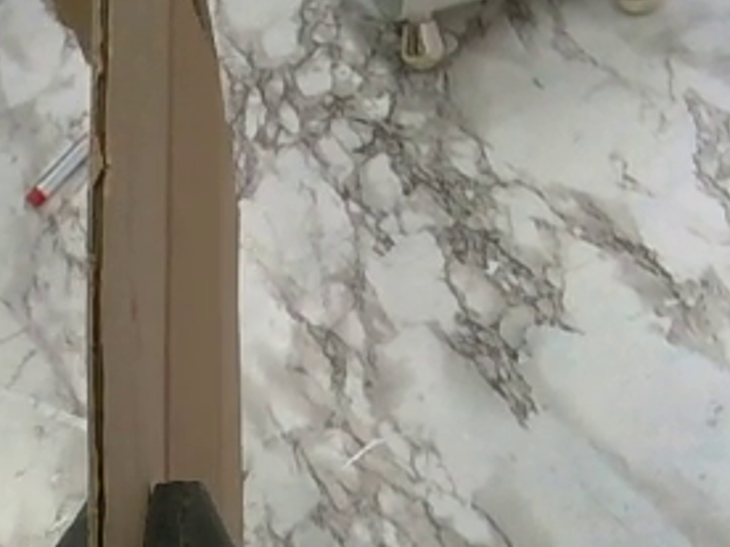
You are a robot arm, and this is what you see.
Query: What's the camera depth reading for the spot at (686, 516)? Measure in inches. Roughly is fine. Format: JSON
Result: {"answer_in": 19}
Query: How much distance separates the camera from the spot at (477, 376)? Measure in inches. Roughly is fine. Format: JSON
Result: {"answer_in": 20}
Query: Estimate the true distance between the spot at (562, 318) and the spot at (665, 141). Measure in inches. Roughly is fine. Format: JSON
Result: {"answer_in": 5}
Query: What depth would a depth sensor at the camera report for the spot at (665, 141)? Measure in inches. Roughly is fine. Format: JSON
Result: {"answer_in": 23}
